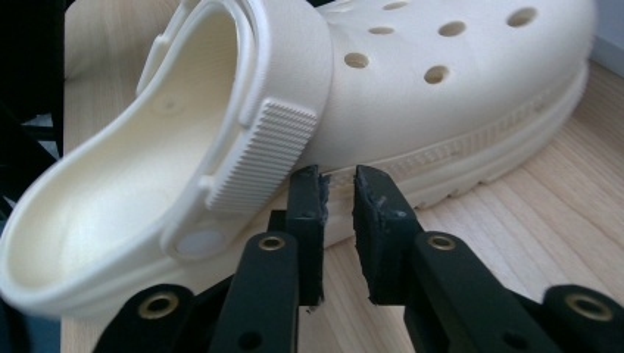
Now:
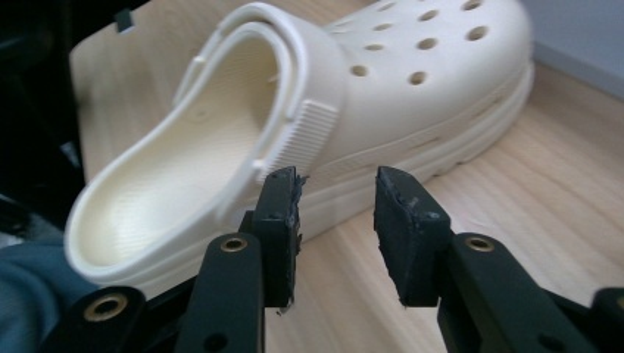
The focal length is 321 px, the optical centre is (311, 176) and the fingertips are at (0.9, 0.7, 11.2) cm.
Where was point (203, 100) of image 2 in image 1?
[171, 90]
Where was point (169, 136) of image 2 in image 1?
[134, 128]
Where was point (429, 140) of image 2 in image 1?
[444, 155]
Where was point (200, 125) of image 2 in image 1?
[171, 118]
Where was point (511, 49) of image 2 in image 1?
[565, 41]
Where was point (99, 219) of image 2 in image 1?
[43, 227]
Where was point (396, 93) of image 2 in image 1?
[404, 93]
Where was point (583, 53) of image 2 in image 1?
out of view
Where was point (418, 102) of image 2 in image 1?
[433, 106]
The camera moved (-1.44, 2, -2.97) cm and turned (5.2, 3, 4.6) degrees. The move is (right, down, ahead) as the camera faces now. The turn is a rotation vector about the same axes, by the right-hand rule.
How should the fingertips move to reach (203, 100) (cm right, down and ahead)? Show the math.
Match in image 1: (171, 90)
Lens distortion: small
Without the rotation = (171, 90) rotated by (-5.2, -3, -4.6) degrees = (148, 131)
Parallax in x = 148 − 203 = -55 px
Pixels from centre = 148 − 311 = -163 px
Depth = (focal length × move right − pixels from centre × move ahead) ÷ parallax = (321 × (-1.44) − (-163) × (-2.97)) ÷ (-55) = (-462.24 − 484.11) ÷ (-55) = -946.35 ÷ (-55) = 17.2 cm
Right of the camera = (x − centre x) × depth ÷ focal length = (203 − 311) × 17.2 ÷ 321 = -5.8 cm
Down from the camera = (y − centre y) × depth ÷ focal length = (100 − 176) × 17.2 ÷ 321 = -4.1 cm
Offset = (right, down, depth) − fingertips = (-5.8, -4.1, 17.2) − (0.9, 0.7, 11.2) = (-6.7, -4.8, 6.0) cm
Is that point where the fingertips would close? no
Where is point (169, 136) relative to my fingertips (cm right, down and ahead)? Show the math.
Match in image 1: (134, 128)
Lens distortion: small
Without the rotation = (134, 128) rotated by (-5.2, -3, -4.6) degrees = (111, 172)
Parallax in x = 111 − 169 = -58 px
Pixels from centre = 111 − 311 = -200 px
Depth = (focal length × move right − pixels from centre × move ahead) ÷ parallax = (321 × (-1.44) − (-200) × (-2.97)) ÷ (-58) = (-462.24 − 594) ÷ (-58) = -1056.24 ÷ (-58) = 18.2 cm
Right of the camera = (x − centre x) × depth ÷ focal length = (169 − 311) × 18.2 ÷ 321 = -8.1 cm
Down from the camera = (y − centre y) × depth ÷ focal length = (136 − 176) × 18.2 ÷ 321 = -2.3 cm
Offset = (right, down, depth) − fingertips = (-8.1, -2.3, 18.2) − (0.9, 0.7, 11.2) = (-9.0, -3.0, 7.0) cm
Is that point where the fingertips would close? no
